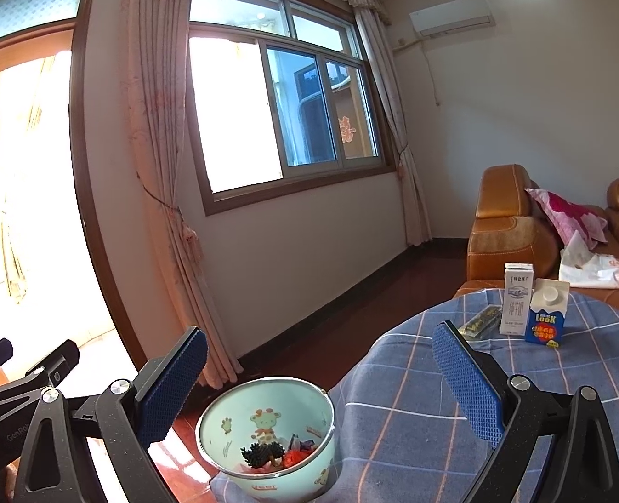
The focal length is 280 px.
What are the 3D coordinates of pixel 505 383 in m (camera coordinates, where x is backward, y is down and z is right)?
(-0.066, 0.041, 0.061)

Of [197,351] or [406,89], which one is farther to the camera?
[406,89]

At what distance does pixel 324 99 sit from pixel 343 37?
1007mm

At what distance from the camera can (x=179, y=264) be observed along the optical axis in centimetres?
106.5

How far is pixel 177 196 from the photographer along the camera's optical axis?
1.07m

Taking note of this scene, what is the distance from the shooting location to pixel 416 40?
2.15 metres

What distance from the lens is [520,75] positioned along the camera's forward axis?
1636 millimetres

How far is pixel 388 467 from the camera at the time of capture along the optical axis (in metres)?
0.25

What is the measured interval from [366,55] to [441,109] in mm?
882

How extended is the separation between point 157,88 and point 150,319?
3.204 ft

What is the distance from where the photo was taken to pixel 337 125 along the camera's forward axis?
200.7cm

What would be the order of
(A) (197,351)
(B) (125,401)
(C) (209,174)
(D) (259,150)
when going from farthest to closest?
(D) (259,150) → (C) (209,174) → (A) (197,351) → (B) (125,401)

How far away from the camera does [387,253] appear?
242.8 cm

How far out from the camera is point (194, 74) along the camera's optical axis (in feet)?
3.92

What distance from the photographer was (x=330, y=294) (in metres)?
1.92

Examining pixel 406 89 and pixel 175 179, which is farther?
pixel 406 89

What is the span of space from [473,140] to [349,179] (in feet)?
4.42

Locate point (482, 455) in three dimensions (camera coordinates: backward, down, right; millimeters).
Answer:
(-223, 245, 203)

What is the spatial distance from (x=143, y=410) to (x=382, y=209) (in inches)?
94.96

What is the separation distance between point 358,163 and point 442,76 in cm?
132.7

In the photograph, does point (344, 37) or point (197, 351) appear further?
point (344, 37)

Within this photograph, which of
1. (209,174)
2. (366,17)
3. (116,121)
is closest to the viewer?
(116,121)

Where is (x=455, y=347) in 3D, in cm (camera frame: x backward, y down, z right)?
(-9.0, 3.5, 5.3)
